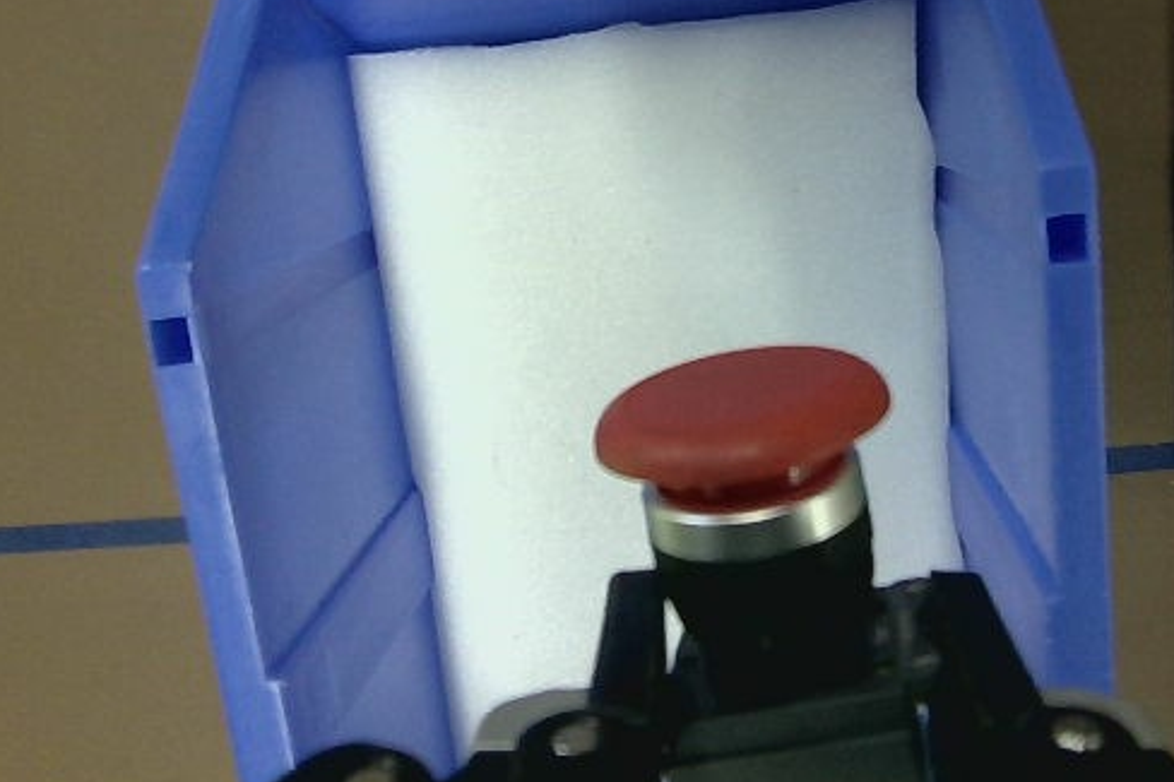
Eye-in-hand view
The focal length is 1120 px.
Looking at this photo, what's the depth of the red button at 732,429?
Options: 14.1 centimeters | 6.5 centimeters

14.1 centimeters

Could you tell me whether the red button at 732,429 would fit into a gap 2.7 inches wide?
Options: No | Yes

Yes

